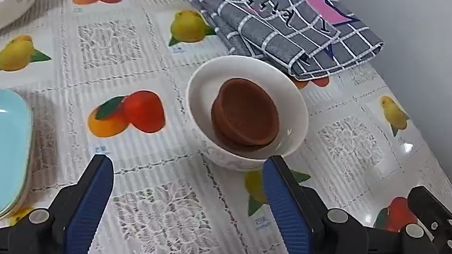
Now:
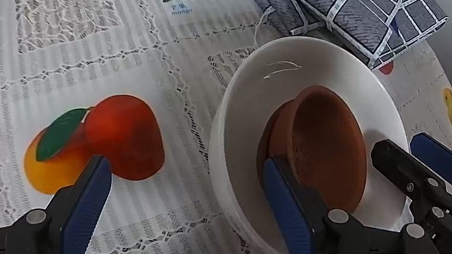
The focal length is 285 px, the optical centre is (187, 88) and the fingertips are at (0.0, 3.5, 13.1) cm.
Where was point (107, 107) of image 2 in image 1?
[136, 96]
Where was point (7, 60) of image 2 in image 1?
[77, 71]
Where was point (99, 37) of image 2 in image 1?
[131, 63]
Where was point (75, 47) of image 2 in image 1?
[118, 68]
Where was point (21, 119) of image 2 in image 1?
[86, 100]
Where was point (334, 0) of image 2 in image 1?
[266, 38]
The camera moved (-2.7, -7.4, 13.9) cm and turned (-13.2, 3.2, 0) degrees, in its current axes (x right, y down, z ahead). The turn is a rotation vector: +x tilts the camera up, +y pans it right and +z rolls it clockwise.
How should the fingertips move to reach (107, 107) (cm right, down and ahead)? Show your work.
Match in image 1: (136, 96)
Lens distortion: small
Corrected for the turn = (136, 96) rotated by (13.2, -3.2, 0) degrees = (118, 29)
Shift in y = 29 − 107 = -78 px
Pixels from centre = 29 − 88 = -59 px
Depth = (focal length × move down − pixels from centre × move ahead) ÷ shift = (285 × (-7.4) − (-59) × 13.9) ÷ (-78) = (-2109 − (-820.1)) ÷ (-78) = -1288.9 ÷ (-78) = 16.5 cm
Right of the camera ≈ -4.8 cm
Down from the camera ≈ 1.1 cm
From the fingertips = (right, down, depth) − fingertips = (-4.8, 1.1, 16.5) − (0.0, 3.5, 13.1) = (-4.8, -2.4, 3.4) cm
Would the fingertips close on that exact spot? no
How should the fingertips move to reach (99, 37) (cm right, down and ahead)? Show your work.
Match in image 1: (131, 63)
Lens distortion: small
Corrected for the turn = (131, 63) rotated by (13.2, -3.2, 0) degrees = (111, -7)
Shift in y = -7 − 37 = -44 px
Pixels from centre = -7 − 88 = -95 px
Depth = (focal length × move down − pixels from centre × move ahead) ÷ shift = (285 × (-7.4) − (-95) × 13.9) ÷ (-44) = (-2109 − (-1320.5)) ÷ (-44) = -788.5 ÷ (-44) = 17.9 cm
Right of the camera ≈ -5.9 cm
Down from the camera ≈ -3.3 cm
From the fingertips = (right, down, depth) − fingertips = (-5.9, -3.3, 17.9) − (0.0, 3.5, 13.1) = (-5.9, -6.8, 4.8) cm
Would the fingertips close on that exact spot? no
